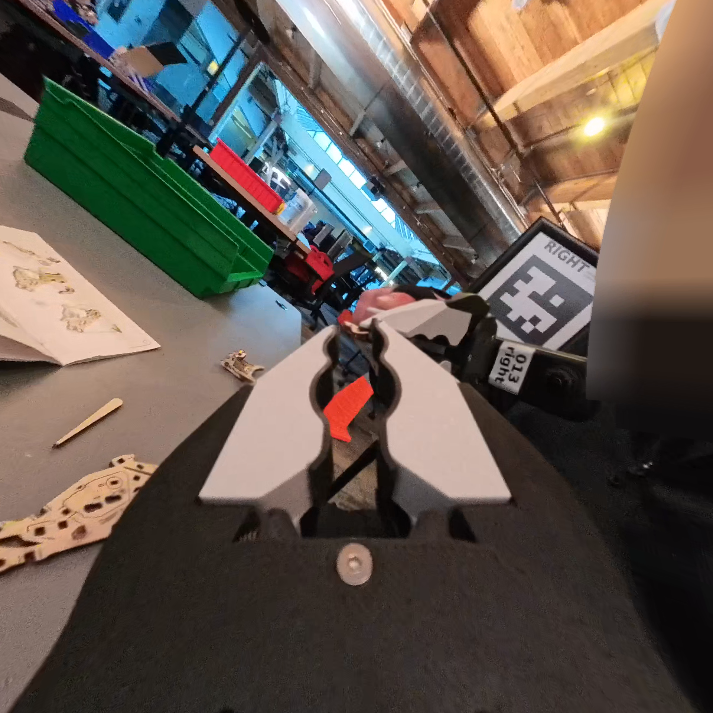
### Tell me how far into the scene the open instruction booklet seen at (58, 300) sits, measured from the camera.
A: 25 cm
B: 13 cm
A

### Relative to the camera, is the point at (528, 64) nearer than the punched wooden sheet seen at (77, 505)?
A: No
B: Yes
A

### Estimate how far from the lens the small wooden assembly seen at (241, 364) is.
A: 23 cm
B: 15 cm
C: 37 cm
C

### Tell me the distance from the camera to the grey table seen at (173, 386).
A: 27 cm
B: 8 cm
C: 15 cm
A

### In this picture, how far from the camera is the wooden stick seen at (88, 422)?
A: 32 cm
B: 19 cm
B

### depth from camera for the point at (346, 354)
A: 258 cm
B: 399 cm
B

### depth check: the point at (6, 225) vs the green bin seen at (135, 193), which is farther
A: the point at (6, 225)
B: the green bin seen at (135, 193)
B

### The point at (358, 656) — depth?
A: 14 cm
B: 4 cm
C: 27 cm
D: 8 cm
B

